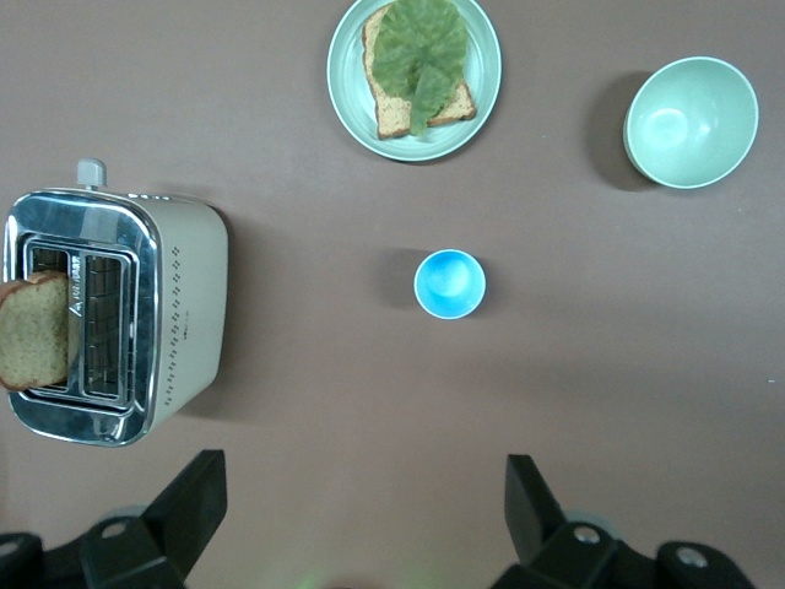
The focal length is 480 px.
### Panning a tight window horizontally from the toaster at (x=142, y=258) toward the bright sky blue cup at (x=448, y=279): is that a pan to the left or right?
right

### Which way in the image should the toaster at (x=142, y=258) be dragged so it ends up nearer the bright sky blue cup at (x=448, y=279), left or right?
right

